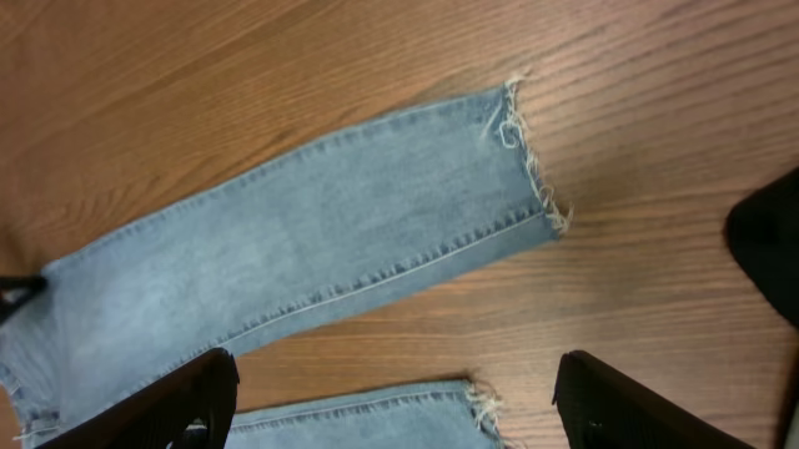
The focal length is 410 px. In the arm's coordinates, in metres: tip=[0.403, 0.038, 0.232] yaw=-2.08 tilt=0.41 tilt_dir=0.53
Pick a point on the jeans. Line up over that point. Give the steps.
Jeans: pixel (397, 203)
Spot straight below the gripper: (505, 203)
Error right in the picture: about -0.090 m
Error up in the picture: about -0.008 m
Picture right, in the arm's axes = (cos(yaw), sin(yaw)) = (cos(-2.08), sin(-2.08)) = (-0.487, -0.873)
Picture up, in the arm's axes = (-sin(yaw), cos(yaw)) = (0.873, -0.487)
Move = error right * picture right + error up * picture up = -0.090 * (-0.487, -0.873) + (-0.008) * (0.873, -0.487) = (0.037, 0.082) m
Target = tip + move = (0.403, 0.038) + (0.037, 0.082) = (0.440, 0.120) m
Length of the move = sqrt(0.037^2 + 0.082^2) = 0.090 m
Already lined up (within 0.02 m)? 0.090 >= 0.02, so no
